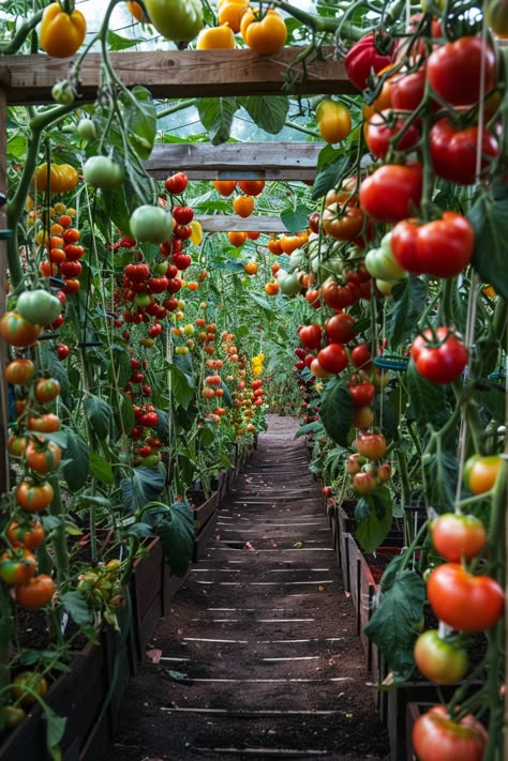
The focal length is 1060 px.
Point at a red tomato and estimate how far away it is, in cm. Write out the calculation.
Position in the image: (434, 245)
Edge pixels: (391, 248), (474, 242)
Apparent size = √((474 − 391)² + (248 − 242)²) = 83 px
True size ≈ 8.7 cm
Distance from the camera = focal length × true size ÷ apparent size = 1060 × 8.7 ÷ 83 = 111.1 cm
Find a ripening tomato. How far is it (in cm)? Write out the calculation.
Position in the image: (464, 598)
Edge pixels: (429, 579), (499, 617)
Apparent size = √((499 − 429)² + (617 − 579)²) = 80 px
True size ≈ 8.2 cm
Distance from the camera = focal length × true size ÷ apparent size = 1060 × 8.2 ÷ 80 = 108.7 cm
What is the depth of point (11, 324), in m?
1.489
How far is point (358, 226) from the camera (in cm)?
150.3
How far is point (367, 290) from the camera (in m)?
1.618
